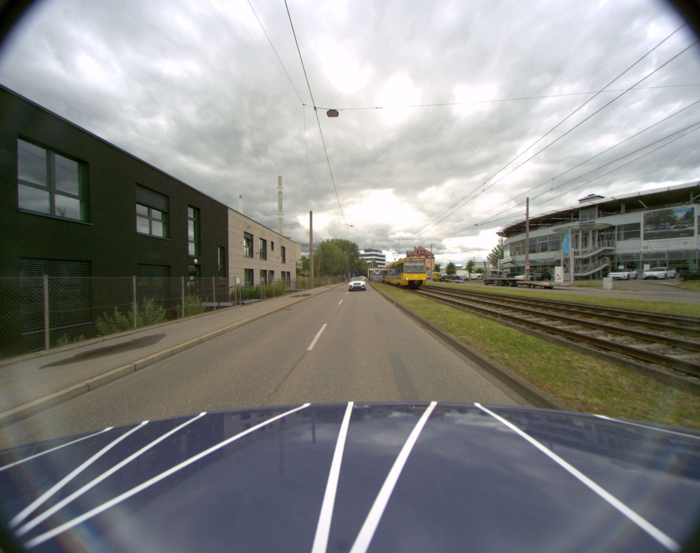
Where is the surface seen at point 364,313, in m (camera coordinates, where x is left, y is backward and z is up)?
(-0.59, -11.11, -1.55)

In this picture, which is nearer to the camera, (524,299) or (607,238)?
(524,299)

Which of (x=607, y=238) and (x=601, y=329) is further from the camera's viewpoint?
(x=607, y=238)

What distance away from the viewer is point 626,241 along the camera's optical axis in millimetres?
36237

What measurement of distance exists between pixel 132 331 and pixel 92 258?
5.24 meters

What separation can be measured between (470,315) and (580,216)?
159 feet

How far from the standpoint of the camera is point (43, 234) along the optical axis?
8.17 meters

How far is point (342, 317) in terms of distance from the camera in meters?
10.2

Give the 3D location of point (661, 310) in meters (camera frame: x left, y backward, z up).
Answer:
(-11.66, -9.25, -1.16)

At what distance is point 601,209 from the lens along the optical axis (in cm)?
4040

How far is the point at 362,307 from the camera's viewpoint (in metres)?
13.4

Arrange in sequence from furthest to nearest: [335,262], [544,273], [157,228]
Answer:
1. [335,262]
2. [544,273]
3. [157,228]

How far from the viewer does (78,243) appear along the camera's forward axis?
9123 mm

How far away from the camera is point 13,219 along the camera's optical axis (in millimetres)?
7437

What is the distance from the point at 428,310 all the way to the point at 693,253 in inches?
1801

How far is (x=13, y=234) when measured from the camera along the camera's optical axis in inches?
293

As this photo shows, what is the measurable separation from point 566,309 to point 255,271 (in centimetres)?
2379

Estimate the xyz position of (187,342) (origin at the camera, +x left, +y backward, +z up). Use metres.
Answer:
(4.41, -6.60, -1.70)

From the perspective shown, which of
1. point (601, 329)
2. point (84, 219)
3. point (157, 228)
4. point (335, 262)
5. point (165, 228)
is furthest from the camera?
point (335, 262)

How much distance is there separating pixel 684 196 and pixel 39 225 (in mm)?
65472

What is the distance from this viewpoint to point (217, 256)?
1789 cm

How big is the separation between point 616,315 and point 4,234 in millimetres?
20342

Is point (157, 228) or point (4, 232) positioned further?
point (157, 228)
